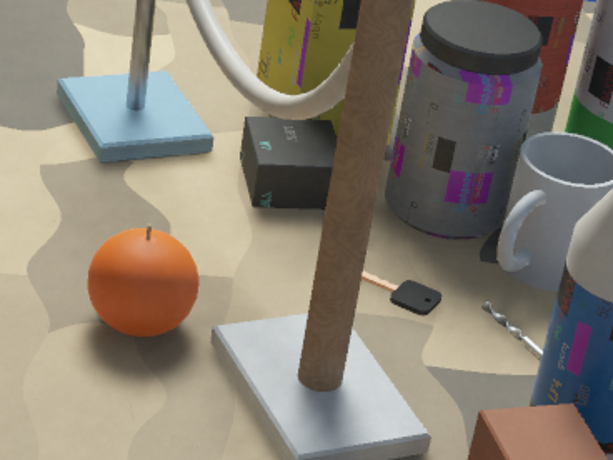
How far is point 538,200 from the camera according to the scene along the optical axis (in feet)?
4.060

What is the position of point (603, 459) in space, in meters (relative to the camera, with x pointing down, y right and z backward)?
(0.121, 0.157, -1.042)

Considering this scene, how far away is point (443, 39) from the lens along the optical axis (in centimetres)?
124.8

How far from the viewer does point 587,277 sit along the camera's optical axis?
106.4cm

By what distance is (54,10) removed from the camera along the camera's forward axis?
4.940 feet

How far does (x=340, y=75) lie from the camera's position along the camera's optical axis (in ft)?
3.465

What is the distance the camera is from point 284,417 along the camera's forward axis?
1.103 metres

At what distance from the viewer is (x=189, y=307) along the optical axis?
1159 mm

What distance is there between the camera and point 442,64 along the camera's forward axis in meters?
1.253

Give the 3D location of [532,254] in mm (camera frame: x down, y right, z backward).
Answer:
(15, 144, -1269)

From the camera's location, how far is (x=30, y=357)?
1142 mm

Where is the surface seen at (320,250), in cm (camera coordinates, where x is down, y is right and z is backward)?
(1.1, 0.8, -108.7)
